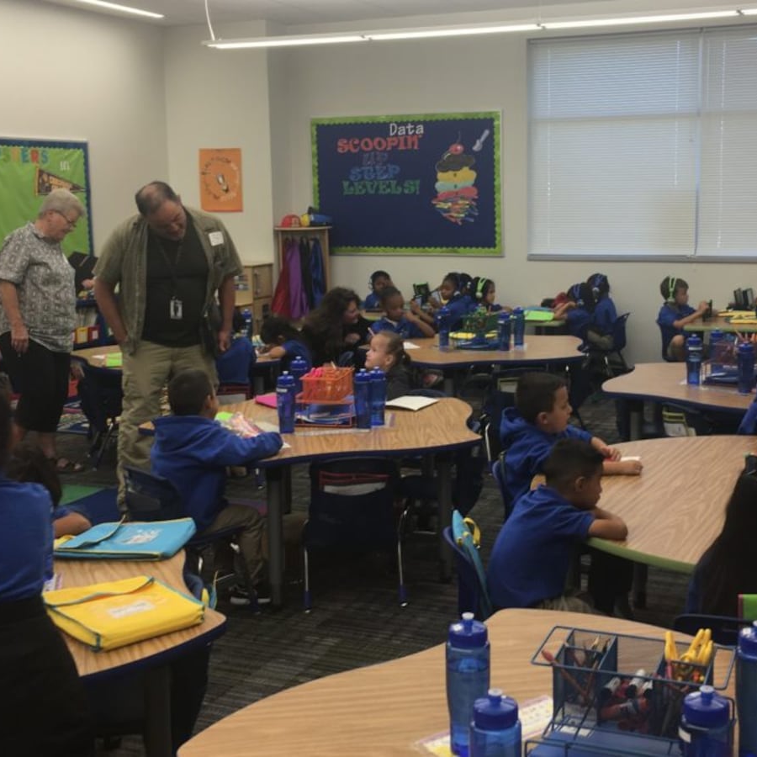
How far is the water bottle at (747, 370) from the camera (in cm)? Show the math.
Edge pixels: (746, 341), (746, 394)
Physical span ≈ 25.4 cm
Span in the image = 394 - 341 = 53 px
Focal length ≈ 1110 px
Distance = focal length · physical span / span in the image = 1110 · 25.4 / 53 = 532.0 cm
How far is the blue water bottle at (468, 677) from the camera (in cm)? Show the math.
Edge pixels: (468, 613), (468, 756)
Physical span ≈ 24.8 cm
Span in the image = 756 - 613 = 143 px
Distance = focal length · physical span / span in the image = 1110 · 24.8 / 143 = 192.5 cm
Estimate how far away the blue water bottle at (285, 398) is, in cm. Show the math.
Edge pixels: (287, 369), (287, 434)
Physical span ≈ 26.9 cm
Span in the image = 434 - 369 = 65 px
Distance = focal length · physical span / span in the image = 1110 · 26.9 / 65 = 459.4 cm
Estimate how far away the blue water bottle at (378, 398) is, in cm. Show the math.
Edge pixels: (377, 369), (377, 427)
Physical span ≈ 24.7 cm
Span in the image = 427 - 369 = 58 px
Distance = focal length · physical span / span in the image = 1110 · 24.7 / 58 = 472.7 cm
